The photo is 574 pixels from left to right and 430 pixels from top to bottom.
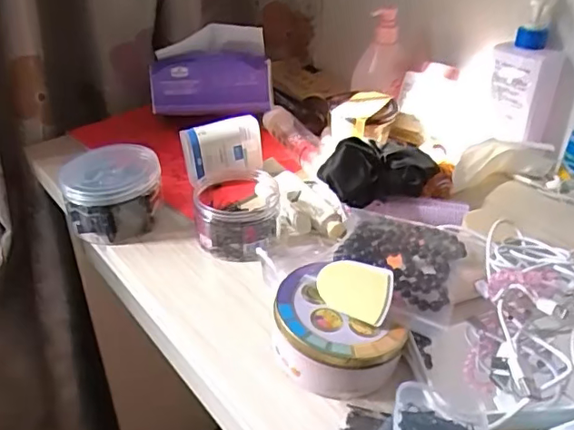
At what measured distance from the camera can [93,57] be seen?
3.000ft

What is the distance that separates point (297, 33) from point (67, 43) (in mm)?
416

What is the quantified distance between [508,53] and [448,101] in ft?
0.271

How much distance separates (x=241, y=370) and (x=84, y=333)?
0.522m

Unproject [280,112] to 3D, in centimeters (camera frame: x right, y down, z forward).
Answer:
(-0.9, -12.6, 66.5)

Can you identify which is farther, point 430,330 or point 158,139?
point 158,139

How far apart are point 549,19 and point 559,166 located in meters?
0.158

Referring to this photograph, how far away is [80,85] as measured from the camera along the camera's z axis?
30.31 inches

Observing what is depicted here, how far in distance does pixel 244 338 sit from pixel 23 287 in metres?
0.582

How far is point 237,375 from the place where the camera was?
41.1 cm

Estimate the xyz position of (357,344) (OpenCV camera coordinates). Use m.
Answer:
(0.046, 0.086, 0.366)

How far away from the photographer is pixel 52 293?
0.816 meters

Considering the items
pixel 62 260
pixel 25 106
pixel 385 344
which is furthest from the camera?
pixel 62 260

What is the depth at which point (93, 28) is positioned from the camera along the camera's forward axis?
829mm

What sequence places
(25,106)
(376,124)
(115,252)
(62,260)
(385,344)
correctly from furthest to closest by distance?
(62,260), (25,106), (376,124), (115,252), (385,344)

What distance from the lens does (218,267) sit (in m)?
0.496

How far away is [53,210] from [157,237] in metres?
0.295

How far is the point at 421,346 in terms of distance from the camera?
0.443 meters

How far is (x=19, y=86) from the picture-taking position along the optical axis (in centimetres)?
68.1

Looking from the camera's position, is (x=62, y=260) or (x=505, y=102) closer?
(x=505, y=102)

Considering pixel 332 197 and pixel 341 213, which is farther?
pixel 332 197

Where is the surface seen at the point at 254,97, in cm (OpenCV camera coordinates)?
(-4.1, -14.6, 66.7)

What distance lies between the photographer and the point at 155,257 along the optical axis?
509 millimetres
